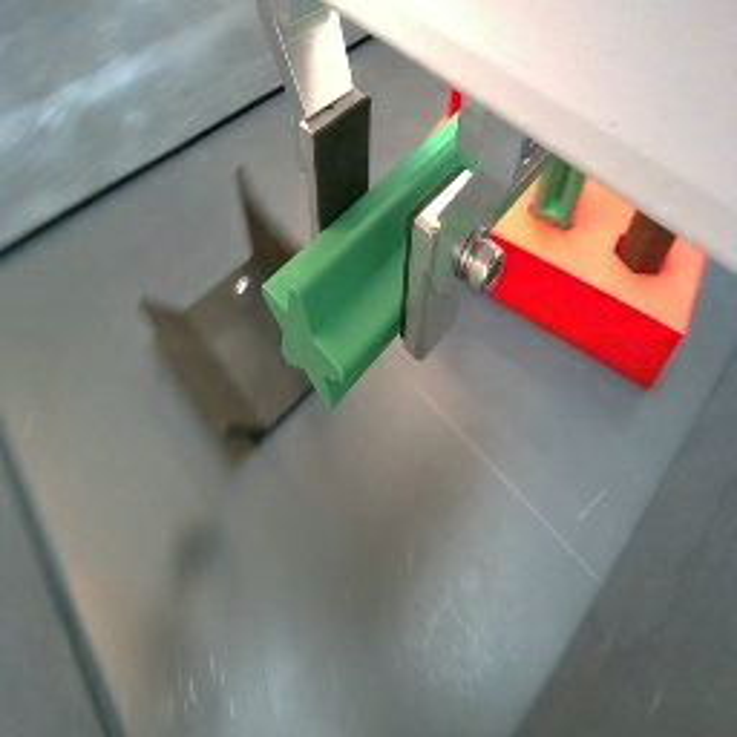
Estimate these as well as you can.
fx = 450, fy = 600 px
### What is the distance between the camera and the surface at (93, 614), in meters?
roughly 0.271m

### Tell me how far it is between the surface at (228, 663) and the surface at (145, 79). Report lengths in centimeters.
roughly 44.2cm

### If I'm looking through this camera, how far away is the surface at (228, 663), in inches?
roughly 10.1in

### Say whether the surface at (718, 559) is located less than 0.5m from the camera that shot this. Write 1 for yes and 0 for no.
1

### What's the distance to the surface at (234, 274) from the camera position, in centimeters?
roughly 39.1cm

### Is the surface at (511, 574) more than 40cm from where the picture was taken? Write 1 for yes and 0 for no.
0

